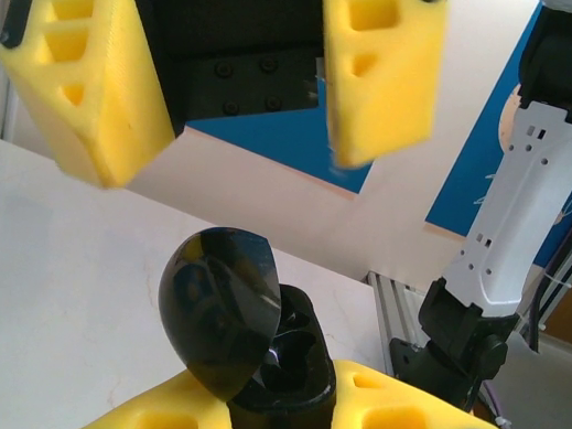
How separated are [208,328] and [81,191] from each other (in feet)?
2.21

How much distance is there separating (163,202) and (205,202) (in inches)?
3.09

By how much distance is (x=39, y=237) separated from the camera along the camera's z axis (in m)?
0.52

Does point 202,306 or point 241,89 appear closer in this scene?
point 202,306

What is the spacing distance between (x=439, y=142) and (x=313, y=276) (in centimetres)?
29.9

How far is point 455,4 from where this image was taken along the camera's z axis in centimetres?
64.9

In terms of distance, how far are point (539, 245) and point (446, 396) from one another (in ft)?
0.61

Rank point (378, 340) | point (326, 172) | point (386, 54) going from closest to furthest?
point (386, 54)
point (378, 340)
point (326, 172)

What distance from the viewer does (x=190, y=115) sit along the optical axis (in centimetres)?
16.2

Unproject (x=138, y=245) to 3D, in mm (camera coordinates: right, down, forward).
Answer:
(-201, 42, 584)

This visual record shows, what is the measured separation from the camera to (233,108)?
0.16 m

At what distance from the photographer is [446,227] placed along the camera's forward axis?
76.0 centimetres

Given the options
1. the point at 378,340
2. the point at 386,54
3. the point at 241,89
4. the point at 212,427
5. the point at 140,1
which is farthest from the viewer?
the point at 378,340

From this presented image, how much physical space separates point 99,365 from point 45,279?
0.14m

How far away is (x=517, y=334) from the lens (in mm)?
770

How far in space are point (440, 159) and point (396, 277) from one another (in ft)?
0.74

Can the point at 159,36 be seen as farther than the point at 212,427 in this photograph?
Yes

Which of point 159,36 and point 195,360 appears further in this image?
point 159,36

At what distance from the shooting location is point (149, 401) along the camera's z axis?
7.0cm

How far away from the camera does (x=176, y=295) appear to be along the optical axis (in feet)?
0.24

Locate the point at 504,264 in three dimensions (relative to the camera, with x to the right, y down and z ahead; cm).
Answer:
(20.0, 4.6, 39.8)

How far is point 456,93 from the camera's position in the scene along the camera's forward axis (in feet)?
2.26

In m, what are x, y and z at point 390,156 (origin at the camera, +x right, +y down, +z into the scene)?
(0.174, -0.097, 0.730)
